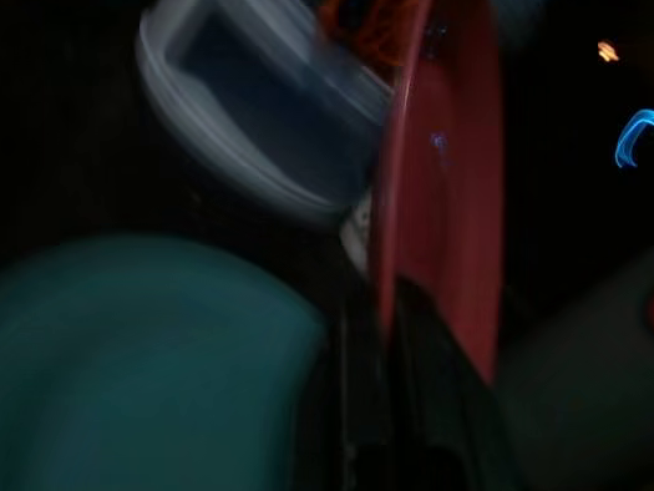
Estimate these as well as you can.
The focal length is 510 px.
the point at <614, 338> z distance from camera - 34.1 centimetres.
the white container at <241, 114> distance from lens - 40.0 centimetres.
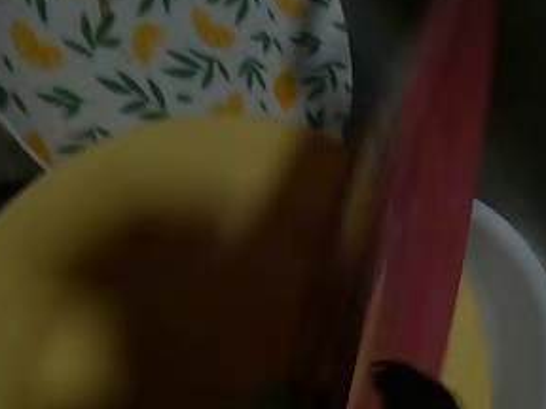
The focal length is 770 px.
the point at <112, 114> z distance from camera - 28.8 centimetres.
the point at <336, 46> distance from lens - 36.7 centimetres.
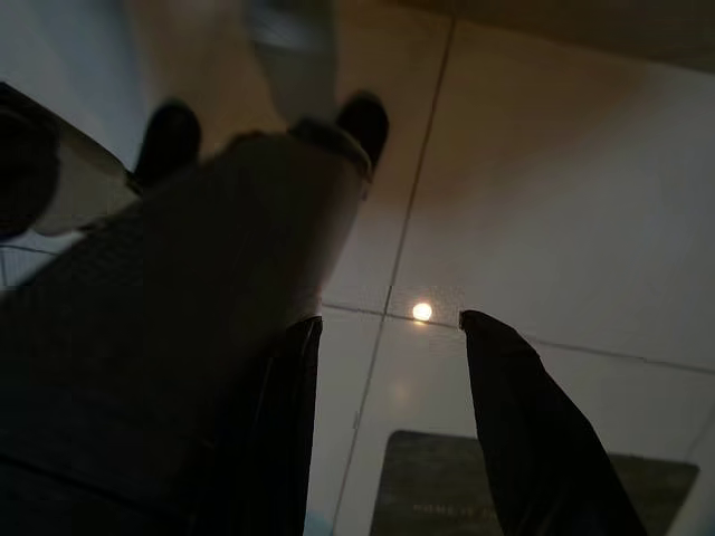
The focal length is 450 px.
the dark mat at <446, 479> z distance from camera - 72.8 centimetres.
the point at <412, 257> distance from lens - 61.8 centimetres.
